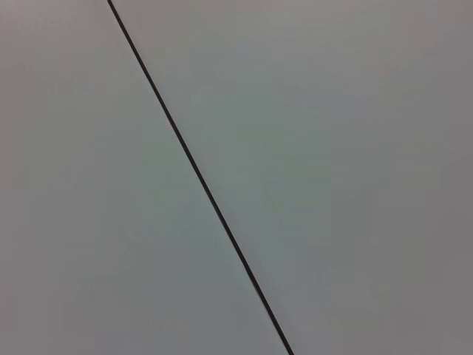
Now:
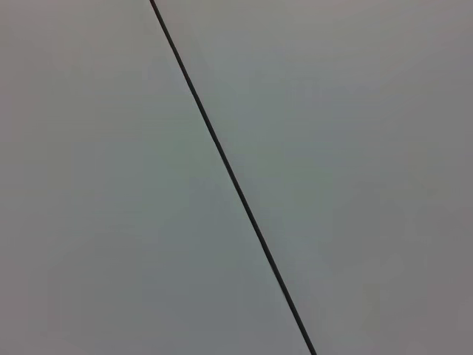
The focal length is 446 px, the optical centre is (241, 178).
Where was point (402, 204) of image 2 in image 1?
[372, 224]
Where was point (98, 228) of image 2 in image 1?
[95, 263]
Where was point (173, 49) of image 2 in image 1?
[155, 91]
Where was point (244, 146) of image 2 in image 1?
[225, 178]
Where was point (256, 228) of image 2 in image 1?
[240, 254]
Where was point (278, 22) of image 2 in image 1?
[250, 61]
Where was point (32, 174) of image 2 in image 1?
[32, 218]
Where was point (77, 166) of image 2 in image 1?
[72, 207]
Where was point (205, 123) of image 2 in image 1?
[188, 159]
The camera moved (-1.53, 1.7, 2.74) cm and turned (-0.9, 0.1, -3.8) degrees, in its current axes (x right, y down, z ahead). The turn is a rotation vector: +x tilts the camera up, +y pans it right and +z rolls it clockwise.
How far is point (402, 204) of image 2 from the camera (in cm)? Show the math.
Match in image 1: (372, 224)
Lens distortion: small
Without the rotation = (372, 224) rotated by (0.9, -0.1, 3.8) degrees = (368, 225)
Parallax in x = 368 - 402 = -34 px
Pixels from centre = 368 - 241 = 127 px
Depth = (focal length * move right - pixels from centre * move ahead) / parallax = (446 * (-1.53) - 127 * 2.74) / (-34) = (-682.38 - 347.98) / (-34) = -1030.36 / (-34) = 30.3 cm
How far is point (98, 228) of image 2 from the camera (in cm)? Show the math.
Match in image 1: (95, 263)
Lens distortion: small
Without the rotation = (95, 263) rotated by (0.9, -0.1, 3.8) degrees = (89, 246)
Parallax in y = 246 - 228 = 18 px
Pixels from centre = 246 - 178 = 68 px
Depth = (focal length * move down - pixels from centre * move ahead) / parallax = (446 * 1.7 - 68 * 2.74) / 18 = (758.2 - 186.32) / 18 = 571.88 / 18 = 31.8 cm
